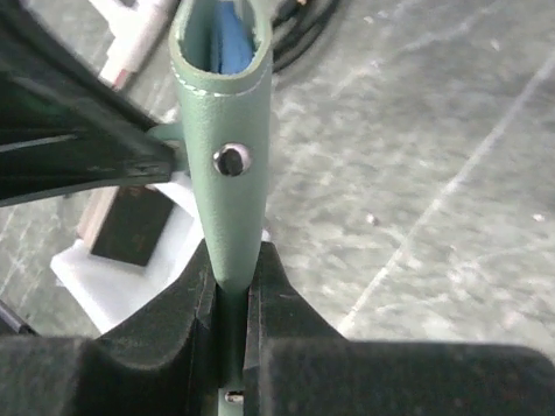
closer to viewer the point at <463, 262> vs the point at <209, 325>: point at <209, 325>
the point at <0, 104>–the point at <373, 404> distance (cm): 18
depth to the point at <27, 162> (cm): 19
